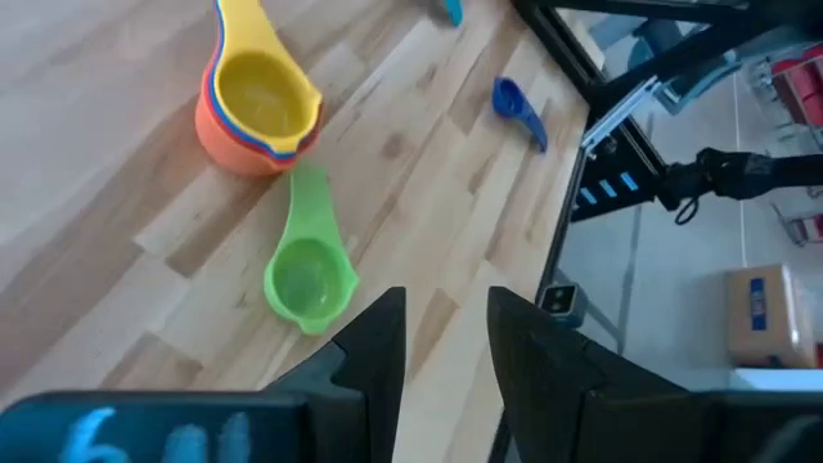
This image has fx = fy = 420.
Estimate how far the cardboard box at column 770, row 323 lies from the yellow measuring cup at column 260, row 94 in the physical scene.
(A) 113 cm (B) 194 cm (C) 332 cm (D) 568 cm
C
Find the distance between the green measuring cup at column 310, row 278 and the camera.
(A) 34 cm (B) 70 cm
A
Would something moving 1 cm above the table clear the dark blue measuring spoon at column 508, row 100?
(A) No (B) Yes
A
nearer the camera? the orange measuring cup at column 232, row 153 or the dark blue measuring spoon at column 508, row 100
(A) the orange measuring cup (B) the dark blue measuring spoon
A
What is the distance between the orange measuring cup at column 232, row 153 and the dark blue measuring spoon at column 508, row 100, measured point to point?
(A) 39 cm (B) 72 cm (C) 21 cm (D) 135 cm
A
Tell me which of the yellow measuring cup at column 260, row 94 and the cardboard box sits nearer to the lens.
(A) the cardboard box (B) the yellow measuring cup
B
